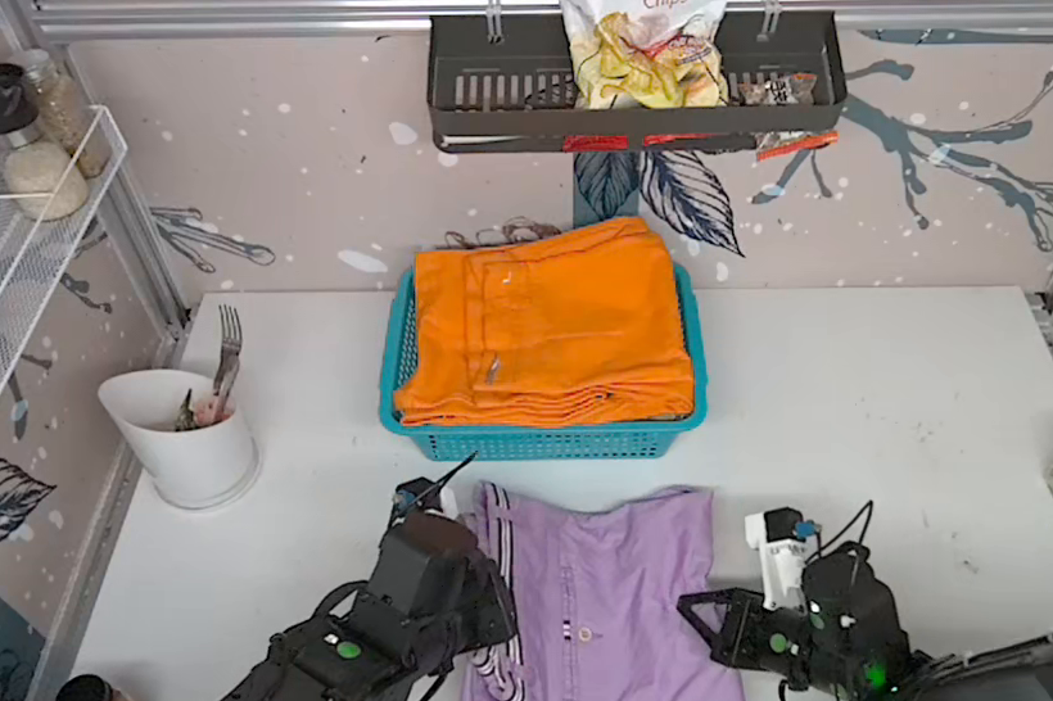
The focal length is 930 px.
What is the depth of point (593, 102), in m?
0.882
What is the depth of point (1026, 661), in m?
0.570
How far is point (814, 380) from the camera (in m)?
1.174
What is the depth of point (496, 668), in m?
0.803
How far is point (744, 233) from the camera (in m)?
1.218
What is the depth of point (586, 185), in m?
1.161
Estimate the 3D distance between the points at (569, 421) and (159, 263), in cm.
61.8
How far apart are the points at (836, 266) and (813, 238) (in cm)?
5.0
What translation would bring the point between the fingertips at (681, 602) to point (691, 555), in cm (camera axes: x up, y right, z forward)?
4.3, 1.2, 1.8
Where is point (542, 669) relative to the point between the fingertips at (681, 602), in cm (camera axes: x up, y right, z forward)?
-5.0, -13.4, -4.9
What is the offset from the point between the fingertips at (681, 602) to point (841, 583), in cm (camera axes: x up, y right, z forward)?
5.6, 10.6, -17.3
